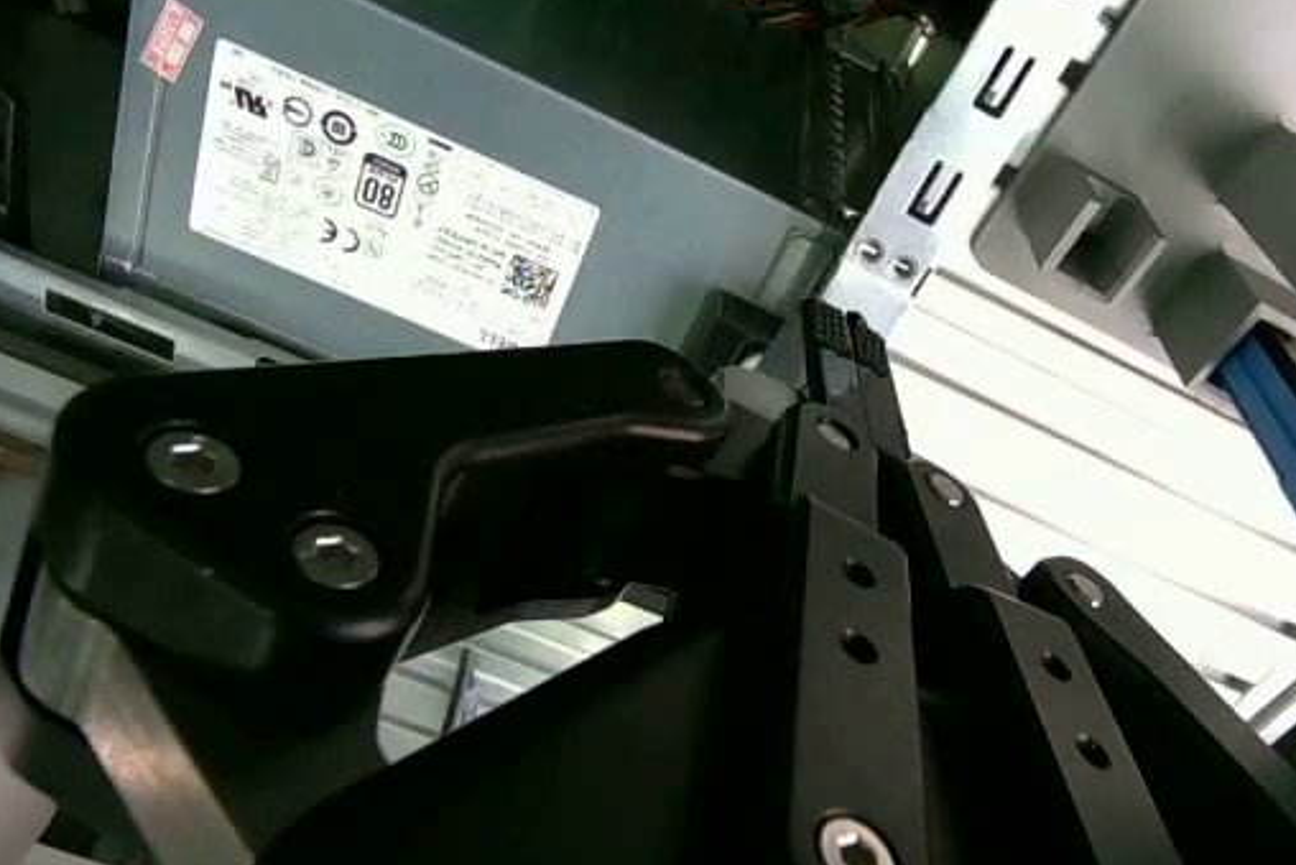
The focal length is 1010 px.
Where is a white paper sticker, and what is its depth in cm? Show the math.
Position in the image: (315, 182)
Opposite edges: (201, 131), (570, 288)
Apparent size = sqrt((570 - 201)**2 + (288 - 131)**2) = 401 px
Physical size ~ 7.8 cm
Distance = focal length * physical size / apparent size = 1010 * 7.8 / 401 = 19.6 cm
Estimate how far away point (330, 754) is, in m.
0.07
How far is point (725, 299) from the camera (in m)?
0.21
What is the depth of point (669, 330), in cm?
21.5
